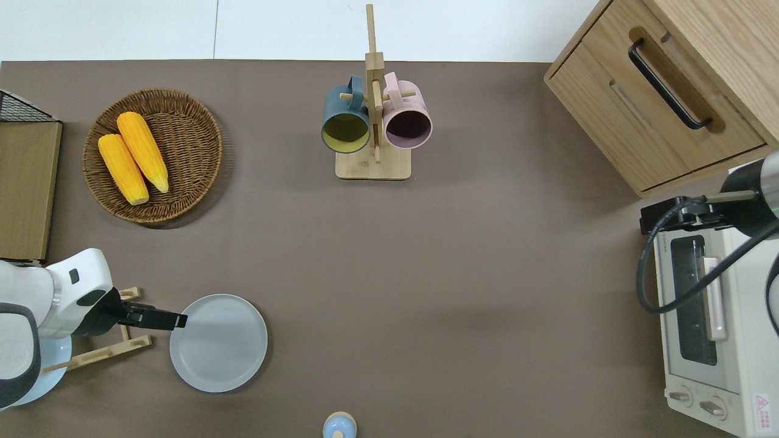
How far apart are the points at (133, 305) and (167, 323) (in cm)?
5.7
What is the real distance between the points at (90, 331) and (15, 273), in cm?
13.2
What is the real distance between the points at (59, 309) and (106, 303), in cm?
6.9
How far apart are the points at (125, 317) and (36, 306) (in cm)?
12.5
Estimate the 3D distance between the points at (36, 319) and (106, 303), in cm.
9.1
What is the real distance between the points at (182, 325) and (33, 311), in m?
0.220
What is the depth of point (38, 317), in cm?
50.5
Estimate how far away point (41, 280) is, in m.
0.516
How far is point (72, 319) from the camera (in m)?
0.541
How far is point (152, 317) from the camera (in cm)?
62.2
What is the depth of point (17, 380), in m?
0.439
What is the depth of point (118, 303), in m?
0.610
